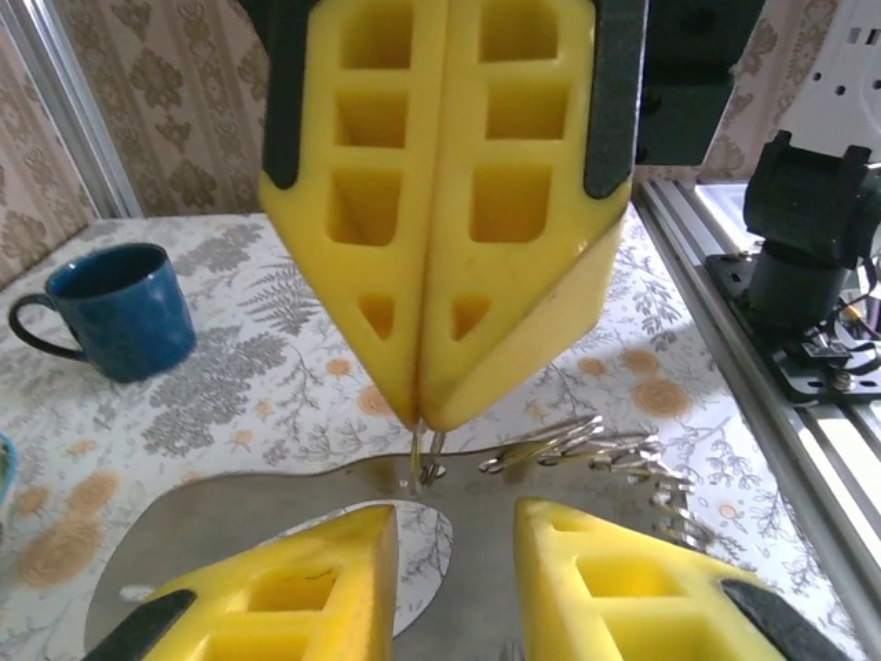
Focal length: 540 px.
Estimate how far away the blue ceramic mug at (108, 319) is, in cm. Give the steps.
Physical size ≈ 11.9 cm
Opposite edges: (34, 347), (181, 292)
Size in the image = √((181 − 34)² + (347 − 292)²) = 157 px
Distance = focal length × physical size / size in the image = 540 × 11.9 / 157 = 40.9 cm
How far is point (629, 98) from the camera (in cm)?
6.7
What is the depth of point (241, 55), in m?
0.637
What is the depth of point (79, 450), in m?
0.380
